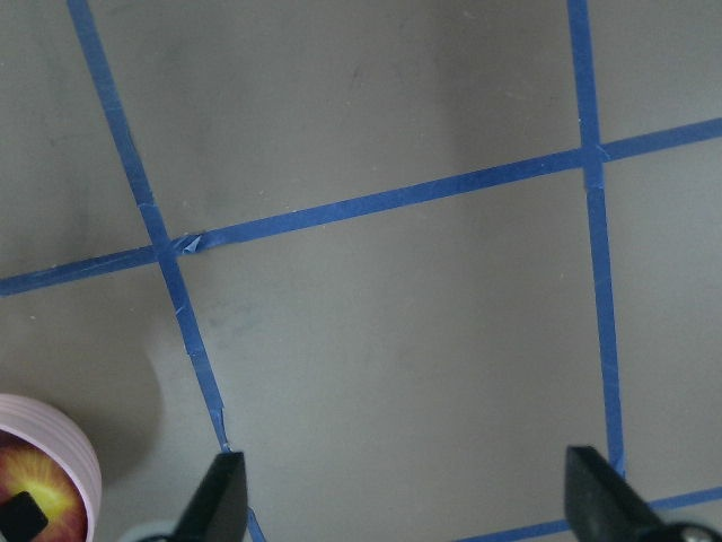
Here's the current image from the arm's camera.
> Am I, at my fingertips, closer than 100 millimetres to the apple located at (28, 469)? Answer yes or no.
No.
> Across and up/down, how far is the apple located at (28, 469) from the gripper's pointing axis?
185 millimetres to the left; 54 millimetres down.
